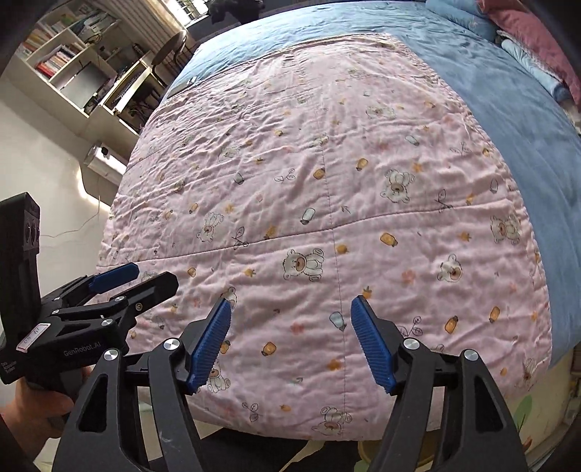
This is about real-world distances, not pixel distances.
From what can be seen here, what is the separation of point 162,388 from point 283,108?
1.708 feet

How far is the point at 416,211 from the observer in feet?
0.893

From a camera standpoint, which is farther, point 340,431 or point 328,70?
point 328,70

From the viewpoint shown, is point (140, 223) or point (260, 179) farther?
point (140, 223)

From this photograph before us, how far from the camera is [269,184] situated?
1.201 ft

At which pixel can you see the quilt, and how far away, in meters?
(327, 174), 0.337 meters

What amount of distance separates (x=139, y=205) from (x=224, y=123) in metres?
0.305

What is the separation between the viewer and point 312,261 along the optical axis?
30.2 centimetres

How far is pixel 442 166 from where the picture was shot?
27.3 cm

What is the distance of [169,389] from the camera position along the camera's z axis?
0.054 meters

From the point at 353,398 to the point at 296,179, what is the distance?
1.095 feet

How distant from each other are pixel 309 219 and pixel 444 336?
24.9 centimetres

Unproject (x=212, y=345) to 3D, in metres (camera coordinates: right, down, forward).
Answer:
(-0.036, 0.047, 0.092)

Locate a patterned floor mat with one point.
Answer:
(523,414)

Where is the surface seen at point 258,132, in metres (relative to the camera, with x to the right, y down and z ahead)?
(-0.064, -0.235, 0.427)

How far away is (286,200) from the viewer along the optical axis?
0.343m

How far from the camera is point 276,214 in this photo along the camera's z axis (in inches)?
13.42

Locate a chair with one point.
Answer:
(171, 47)

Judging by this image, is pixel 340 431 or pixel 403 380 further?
pixel 340 431

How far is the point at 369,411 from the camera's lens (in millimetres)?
214
